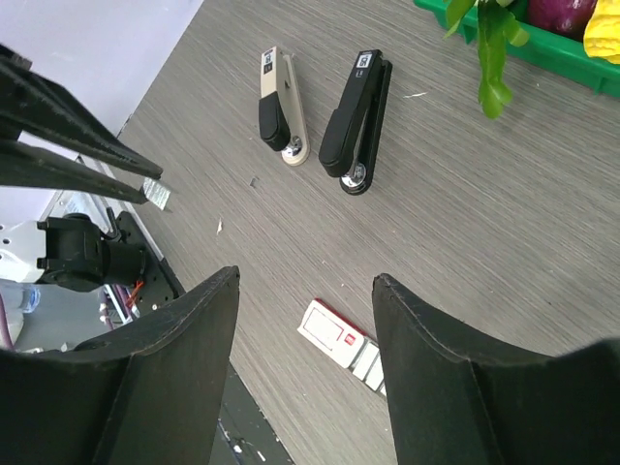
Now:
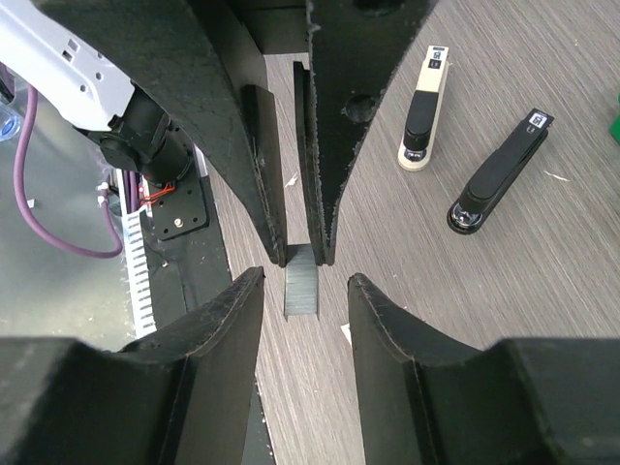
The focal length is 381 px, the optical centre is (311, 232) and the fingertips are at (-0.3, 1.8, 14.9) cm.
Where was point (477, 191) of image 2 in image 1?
[324, 157]
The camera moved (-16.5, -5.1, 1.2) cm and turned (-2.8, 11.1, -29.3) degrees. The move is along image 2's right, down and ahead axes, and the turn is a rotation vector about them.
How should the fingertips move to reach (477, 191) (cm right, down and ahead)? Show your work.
Same point in image 1: (324, 157)
Lens distortion: small
Corrected for the turn = (324, 157) rotated by (2.8, -11.1, 29.3) degrees = (293, 136)
Parallax in x = 293 - 477 = -184 px
Pixels from centre = 293 - 311 = -18 px
Depth = (focal length * move right - pixels from centre * move ahead) / parallax = (381 * (-16.5) - (-18) * 1.2) / (-184) = (-6286.5 - (-21.6)) / (-184) = -6264.9 / (-184) = 34.0 cm
Right of the camera = (x - centre x) * depth / focal length = (477 - 311) * 34.0 / 381 = 14.8 cm
Down from the camera = (y - centre y) * depth / focal length = (191 - 232) * 34.0 / 381 = -3.7 cm
Offset = (right, down, depth) - fingertips = (14.8, -3.7, 34.0) - (-0.3, 1.8, 14.9) = (15.1, -5.5, 19.1) cm
Would closing now pinch that exact spot? no
